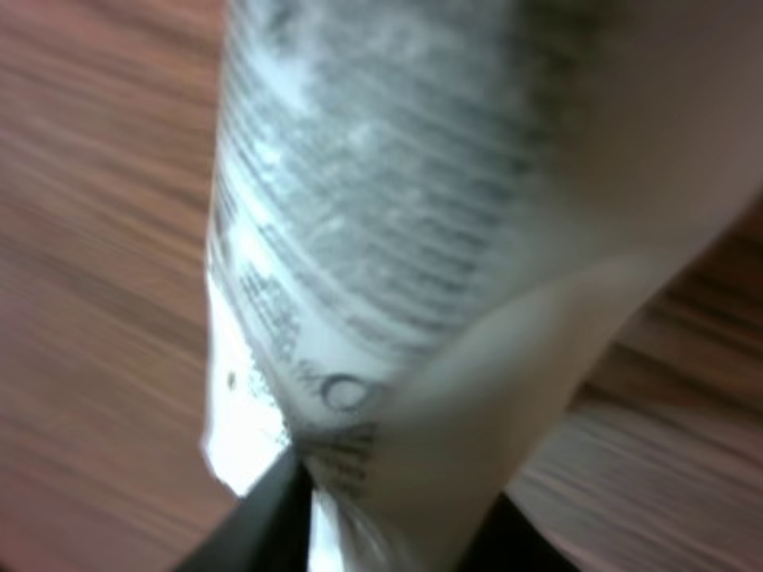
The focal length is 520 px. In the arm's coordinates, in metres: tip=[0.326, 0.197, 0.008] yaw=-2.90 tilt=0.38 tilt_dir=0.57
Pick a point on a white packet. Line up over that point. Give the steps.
White packet: pixel (493, 158)
Going straight down, the gripper lands at: (375, 472)
Error right in the picture: about 0.014 m
Error up in the picture: about 0.059 m
Picture right, in the arm's axes = (cos(yaw), sin(yaw)) = (cos(-2.90), sin(-2.90)) = (-0.971, -0.239)
Picture up, in the arm's axes = (-sin(yaw), cos(yaw)) = (0.239, -0.971)
Move = error right * picture right + error up * picture up = 0.014 * (-0.971, -0.239) + 0.059 * (0.239, -0.971) = (0.001, -0.061) m
Target = tip + move = (0.326, 0.197) + (0.001, -0.061) = (0.327, 0.136) m
Distance to move = sqrt(0.001^2 + (-0.061)^2) = 0.061 m
Lined up before moving (within 0.02 m)? 0.061 >= 0.02, so no
